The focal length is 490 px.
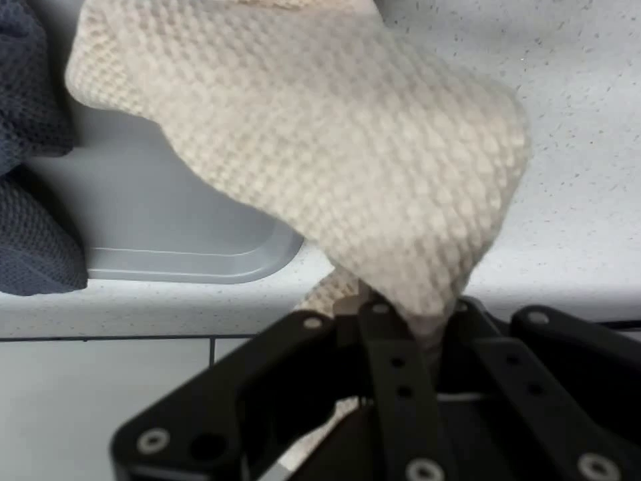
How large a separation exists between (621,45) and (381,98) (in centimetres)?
25.5

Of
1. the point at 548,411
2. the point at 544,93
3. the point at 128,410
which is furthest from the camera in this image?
the point at 128,410

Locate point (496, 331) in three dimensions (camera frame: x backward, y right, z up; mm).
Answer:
(-123, 43, -22)

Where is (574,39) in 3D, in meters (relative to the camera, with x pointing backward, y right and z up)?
(-0.291, 0.147, 0.117)

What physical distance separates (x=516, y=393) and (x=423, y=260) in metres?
0.039

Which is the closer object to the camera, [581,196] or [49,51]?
[49,51]

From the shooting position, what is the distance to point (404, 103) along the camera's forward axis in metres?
0.117

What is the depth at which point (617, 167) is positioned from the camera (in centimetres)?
36.7

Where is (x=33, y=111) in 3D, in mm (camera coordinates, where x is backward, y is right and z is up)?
(-240, -144, 65)

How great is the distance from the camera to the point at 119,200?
34.1 cm

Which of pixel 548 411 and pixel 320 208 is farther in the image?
pixel 320 208

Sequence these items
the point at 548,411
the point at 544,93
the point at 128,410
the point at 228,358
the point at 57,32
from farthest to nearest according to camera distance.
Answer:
the point at 128,410 > the point at 544,93 > the point at 57,32 > the point at 228,358 > the point at 548,411

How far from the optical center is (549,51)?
295 millimetres

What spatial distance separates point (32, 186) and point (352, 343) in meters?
0.294

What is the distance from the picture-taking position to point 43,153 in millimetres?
264

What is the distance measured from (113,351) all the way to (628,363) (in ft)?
1.514

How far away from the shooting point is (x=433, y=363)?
0.427ft

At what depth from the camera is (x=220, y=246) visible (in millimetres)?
385

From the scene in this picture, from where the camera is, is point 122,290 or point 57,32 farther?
point 122,290

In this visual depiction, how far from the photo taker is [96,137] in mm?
303

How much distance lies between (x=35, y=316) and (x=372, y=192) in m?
0.426

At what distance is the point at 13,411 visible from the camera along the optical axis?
431 mm

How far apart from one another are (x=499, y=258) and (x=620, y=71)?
172 millimetres
